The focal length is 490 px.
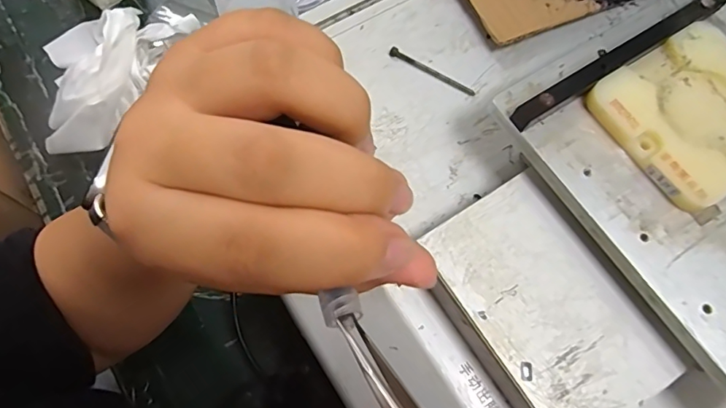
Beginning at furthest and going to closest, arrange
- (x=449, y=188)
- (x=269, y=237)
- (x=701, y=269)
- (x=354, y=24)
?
1. (x=354, y=24)
2. (x=449, y=188)
3. (x=701, y=269)
4. (x=269, y=237)

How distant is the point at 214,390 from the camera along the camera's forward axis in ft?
1.225

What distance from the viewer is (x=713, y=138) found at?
0.257 metres

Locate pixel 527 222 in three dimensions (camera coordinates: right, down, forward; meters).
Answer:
(0.084, 0.009, 0.258)

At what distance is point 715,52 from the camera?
0.273 metres

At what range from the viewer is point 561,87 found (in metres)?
0.253

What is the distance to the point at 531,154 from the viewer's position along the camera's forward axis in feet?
0.830

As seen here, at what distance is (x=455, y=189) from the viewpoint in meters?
0.286

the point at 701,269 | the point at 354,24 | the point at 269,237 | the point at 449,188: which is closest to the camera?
the point at 269,237

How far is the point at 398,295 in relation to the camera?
10.22 inches

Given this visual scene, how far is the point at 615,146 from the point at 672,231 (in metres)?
0.049

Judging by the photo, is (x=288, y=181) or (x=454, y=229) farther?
(x=454, y=229)

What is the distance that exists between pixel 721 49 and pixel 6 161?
0.550 meters

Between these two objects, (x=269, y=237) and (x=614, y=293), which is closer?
(x=269, y=237)

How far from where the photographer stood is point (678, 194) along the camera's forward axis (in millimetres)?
244

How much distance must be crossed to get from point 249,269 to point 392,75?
8.94 inches

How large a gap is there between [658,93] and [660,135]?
0.027 m

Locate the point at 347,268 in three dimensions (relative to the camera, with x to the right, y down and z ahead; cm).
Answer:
(-0.4, 1.4, 11.1)

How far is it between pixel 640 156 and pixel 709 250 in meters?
0.054

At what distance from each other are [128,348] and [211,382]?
79 mm

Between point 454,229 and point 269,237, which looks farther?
point 454,229

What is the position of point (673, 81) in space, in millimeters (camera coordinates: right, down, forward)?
(164, -65, 268)

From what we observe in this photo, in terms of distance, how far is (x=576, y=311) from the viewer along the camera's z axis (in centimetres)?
24.4
